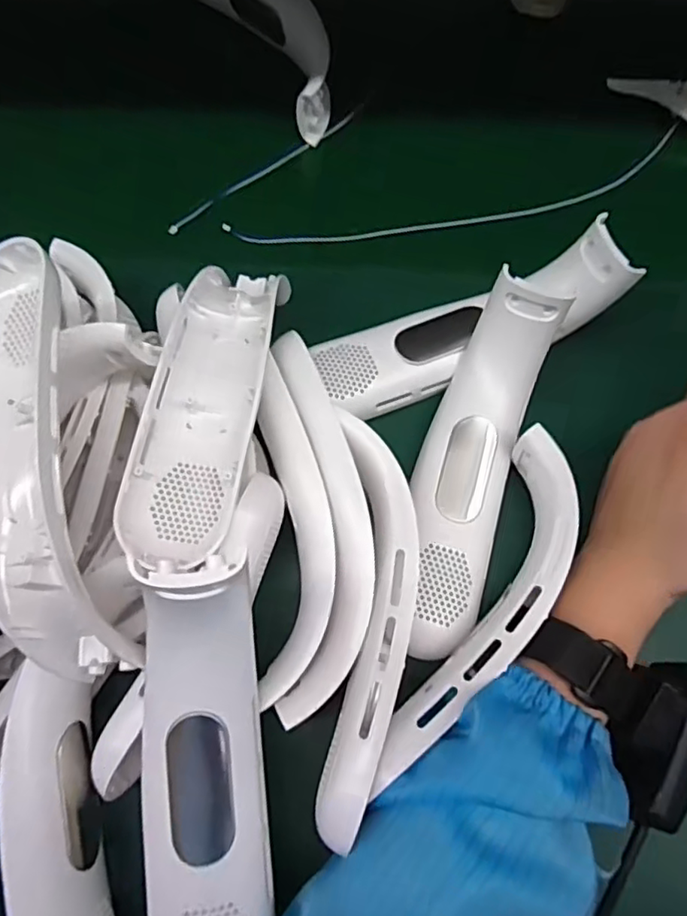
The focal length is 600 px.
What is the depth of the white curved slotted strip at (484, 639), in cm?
28.5
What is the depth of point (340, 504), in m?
0.288
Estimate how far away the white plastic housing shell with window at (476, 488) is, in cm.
30.9
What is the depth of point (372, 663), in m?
0.272
